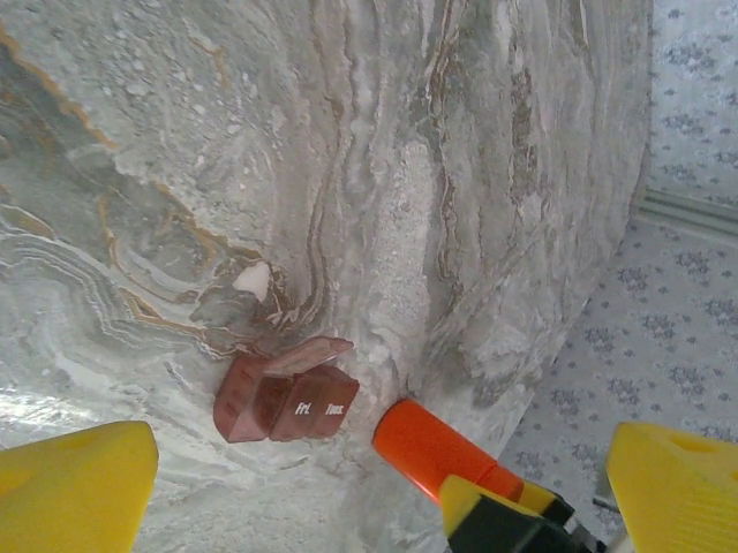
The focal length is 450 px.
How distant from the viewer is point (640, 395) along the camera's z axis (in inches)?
26.63

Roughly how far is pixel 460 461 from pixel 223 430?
0.187 meters

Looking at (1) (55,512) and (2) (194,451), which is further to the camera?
(2) (194,451)

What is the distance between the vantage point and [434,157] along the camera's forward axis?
0.930ft

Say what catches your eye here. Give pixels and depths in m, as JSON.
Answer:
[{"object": "bottle", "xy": [432, 447], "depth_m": 0.343}]

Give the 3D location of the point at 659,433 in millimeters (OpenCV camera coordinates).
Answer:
(51, 28, 80)

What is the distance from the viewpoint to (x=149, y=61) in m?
0.151

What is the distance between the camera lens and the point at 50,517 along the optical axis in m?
0.062

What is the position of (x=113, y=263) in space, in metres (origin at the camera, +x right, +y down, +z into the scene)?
(-0.097, -0.005, 0.168)

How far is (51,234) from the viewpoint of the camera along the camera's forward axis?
0.149 m

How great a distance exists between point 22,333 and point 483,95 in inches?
10.90

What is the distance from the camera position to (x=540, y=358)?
0.629 m

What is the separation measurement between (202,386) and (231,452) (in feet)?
0.183

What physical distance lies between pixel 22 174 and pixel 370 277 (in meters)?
0.183

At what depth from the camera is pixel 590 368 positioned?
0.721 meters

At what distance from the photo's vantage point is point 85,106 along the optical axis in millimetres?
143

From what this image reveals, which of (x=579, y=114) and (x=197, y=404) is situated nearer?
(x=197, y=404)

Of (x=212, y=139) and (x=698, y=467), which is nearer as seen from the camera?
(x=698, y=467)
